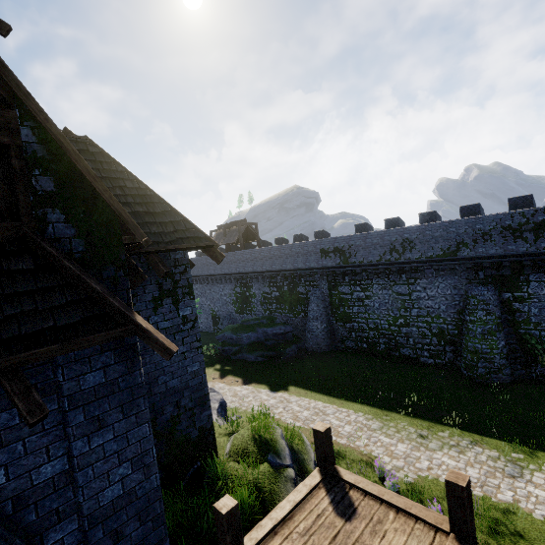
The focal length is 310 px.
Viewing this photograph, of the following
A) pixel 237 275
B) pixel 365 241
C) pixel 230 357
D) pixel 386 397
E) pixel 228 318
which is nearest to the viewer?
pixel 386 397

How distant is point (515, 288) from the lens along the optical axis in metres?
19.7

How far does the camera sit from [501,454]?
13.5 meters

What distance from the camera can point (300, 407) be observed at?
19.2 meters

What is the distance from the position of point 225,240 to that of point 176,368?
31931mm

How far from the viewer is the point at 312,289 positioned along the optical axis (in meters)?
30.4

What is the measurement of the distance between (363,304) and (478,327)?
8.72 meters

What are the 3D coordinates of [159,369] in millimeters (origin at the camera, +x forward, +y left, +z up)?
(7653, 2751, -2360)

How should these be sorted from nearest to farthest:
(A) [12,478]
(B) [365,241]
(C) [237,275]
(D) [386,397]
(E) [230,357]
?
1. (A) [12,478]
2. (D) [386,397]
3. (B) [365,241]
4. (E) [230,357]
5. (C) [237,275]

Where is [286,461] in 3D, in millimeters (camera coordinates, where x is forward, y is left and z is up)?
(8814, -384, -5234)

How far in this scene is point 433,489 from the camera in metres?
12.0

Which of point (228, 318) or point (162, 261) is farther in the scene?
point (228, 318)

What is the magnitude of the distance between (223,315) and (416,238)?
87.1 feet

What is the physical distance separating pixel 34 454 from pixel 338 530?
18.9ft

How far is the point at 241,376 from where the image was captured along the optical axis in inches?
1011

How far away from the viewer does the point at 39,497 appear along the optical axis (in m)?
3.52

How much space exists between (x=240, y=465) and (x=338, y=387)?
14753mm

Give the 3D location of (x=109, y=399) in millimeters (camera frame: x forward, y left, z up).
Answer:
(4031, 2097, -1638)

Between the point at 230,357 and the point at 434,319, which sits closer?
the point at 434,319

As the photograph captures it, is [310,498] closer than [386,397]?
Yes

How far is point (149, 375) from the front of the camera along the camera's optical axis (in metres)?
7.46

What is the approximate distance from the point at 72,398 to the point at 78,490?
1.10 metres

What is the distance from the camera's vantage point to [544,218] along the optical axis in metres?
17.9
